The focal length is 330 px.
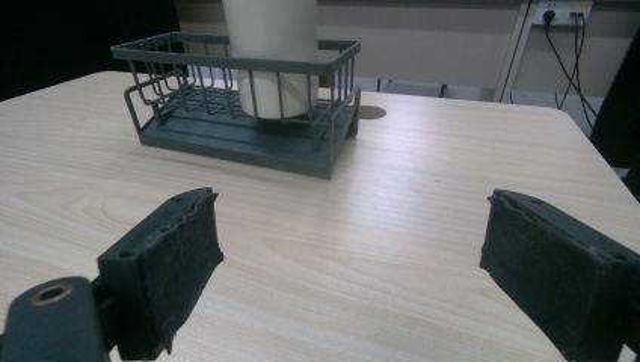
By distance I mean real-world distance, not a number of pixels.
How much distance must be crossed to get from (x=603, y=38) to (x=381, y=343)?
164.0 centimetres

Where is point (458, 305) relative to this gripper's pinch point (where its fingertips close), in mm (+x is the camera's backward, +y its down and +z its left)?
(-85, 69, -75)

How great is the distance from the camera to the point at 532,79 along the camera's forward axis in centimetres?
143.0

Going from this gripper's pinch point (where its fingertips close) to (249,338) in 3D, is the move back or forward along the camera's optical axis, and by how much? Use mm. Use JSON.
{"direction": "forward", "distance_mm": 69}

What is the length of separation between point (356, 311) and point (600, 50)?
1.639 m

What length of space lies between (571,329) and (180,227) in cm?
8.8

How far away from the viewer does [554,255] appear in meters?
0.072

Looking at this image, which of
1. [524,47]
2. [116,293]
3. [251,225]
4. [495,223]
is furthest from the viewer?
[524,47]

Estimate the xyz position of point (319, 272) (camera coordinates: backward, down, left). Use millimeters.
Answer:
(-220, 62, 0)

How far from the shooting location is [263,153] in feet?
1.058

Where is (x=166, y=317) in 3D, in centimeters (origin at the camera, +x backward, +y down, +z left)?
(-7.1, 3.0, 3.3)

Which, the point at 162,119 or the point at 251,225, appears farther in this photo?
the point at 162,119

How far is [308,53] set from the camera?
11.32 inches

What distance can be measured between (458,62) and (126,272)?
1.664 metres

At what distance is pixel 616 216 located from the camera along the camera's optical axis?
0.852 feet

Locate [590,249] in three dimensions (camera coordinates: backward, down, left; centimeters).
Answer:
(-6.4, 1.4, -5.3)

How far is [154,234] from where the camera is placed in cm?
7.0

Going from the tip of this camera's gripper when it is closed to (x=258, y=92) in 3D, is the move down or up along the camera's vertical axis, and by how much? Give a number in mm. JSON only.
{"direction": "up", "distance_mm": 85}

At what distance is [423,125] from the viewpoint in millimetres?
406

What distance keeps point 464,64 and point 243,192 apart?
1.487 metres

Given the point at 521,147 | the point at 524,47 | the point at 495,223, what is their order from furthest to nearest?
the point at 524,47
the point at 521,147
the point at 495,223

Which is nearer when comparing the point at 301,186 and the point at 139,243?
the point at 139,243

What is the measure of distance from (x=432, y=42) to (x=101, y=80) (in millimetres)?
1336

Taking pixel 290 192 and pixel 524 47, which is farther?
pixel 524 47

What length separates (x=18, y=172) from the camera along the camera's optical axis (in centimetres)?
32.9

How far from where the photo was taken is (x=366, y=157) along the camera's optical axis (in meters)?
0.345

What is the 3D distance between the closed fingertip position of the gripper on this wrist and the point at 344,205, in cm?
16.8
